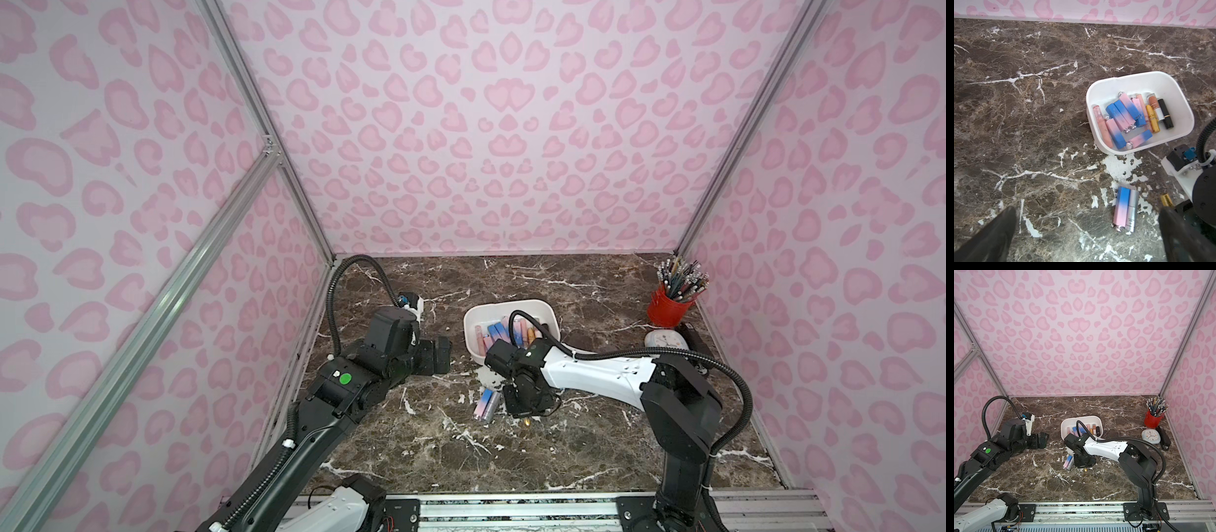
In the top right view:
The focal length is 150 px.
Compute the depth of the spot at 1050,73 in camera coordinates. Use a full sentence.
The estimated depth of the spot at 1050,73 from the camera is 39.8 cm.
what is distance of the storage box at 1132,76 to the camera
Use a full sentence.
In camera coordinates, the storage box at 1132,76 has a depth of 35.1 cm.
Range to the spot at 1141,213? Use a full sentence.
From the viewpoint of this photo, the spot at 1141,213 is 31.9 cm away.
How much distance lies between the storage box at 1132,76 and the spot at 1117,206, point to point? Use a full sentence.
Going straight from the storage box at 1132,76 to the spot at 1117,206 covers 27.8 cm.
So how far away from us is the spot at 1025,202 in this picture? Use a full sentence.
The depth of the spot at 1025,202 is 29.3 cm.
